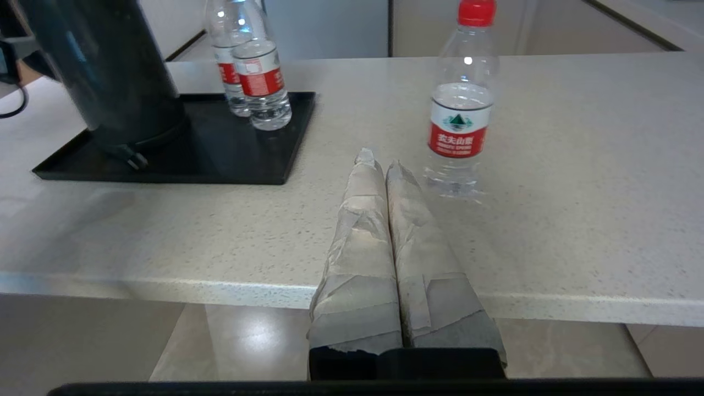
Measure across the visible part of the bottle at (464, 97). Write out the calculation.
Real size ≈ 5.9 cm
Edge pixels: (432, 93), (493, 101)
Size in pixels = √((493 − 432)² + (101 − 93)²) = 62 px
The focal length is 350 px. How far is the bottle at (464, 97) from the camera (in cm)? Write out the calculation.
Distance from the camera = focal length × real size / size in pixels = 350 × 5.9 / 62 = 33.3 cm
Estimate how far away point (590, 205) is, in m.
0.40
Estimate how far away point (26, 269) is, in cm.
36.8
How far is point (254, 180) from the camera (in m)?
0.45
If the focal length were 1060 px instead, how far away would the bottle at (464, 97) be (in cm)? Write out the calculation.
Distance from the camera = focal length × real size / size in pixels = 1060 × 5.9 / 62 = 100.9 cm
